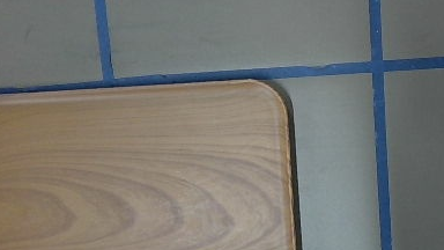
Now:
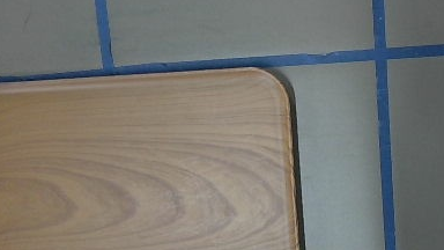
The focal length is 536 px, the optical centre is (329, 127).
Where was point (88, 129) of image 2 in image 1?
[88, 139]
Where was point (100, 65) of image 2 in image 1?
[100, 77]
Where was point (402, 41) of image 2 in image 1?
[399, 53]
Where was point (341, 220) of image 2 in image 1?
[339, 230]
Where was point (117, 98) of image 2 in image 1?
[117, 110]
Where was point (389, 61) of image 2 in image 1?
[385, 74]
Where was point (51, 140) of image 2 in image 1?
[51, 151]
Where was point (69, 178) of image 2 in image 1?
[69, 189]
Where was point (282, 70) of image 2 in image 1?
[280, 81]
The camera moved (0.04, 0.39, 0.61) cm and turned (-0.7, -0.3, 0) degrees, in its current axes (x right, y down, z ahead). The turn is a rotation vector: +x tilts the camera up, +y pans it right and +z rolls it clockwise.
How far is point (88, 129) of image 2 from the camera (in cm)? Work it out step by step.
Match in image 1: (88, 139)
Lens distortion: small
With the camera's turn undone = (88, 139) rotated by (0.7, 0.3, 0) degrees = (91, 132)
Parallax in x = 91 - 88 = 3 px, too small to triangulate
Depth by eye ~ 48.9 cm
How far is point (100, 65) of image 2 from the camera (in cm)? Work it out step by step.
Match in image 1: (100, 77)
Lens distortion: small
With the camera's turn undone = (100, 77) rotated by (0.7, 0.3, 0) degrees = (103, 71)
Parallax in y = 71 - 65 = 6 px, too small to triangulate
Depth by eye ~ 48.3 cm
